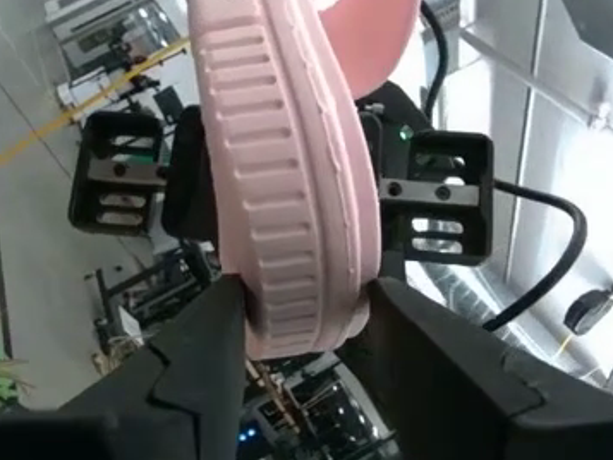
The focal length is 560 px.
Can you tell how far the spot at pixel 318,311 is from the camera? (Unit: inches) 4.2 inches
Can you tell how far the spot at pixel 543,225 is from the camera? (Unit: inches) 145.0 inches
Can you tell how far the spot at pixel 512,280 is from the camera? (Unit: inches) 173.5 inches
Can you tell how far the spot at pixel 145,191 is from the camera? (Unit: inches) 9.9 inches
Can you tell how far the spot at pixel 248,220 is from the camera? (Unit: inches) 3.9 inches
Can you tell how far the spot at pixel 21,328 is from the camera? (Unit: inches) 113.7 inches
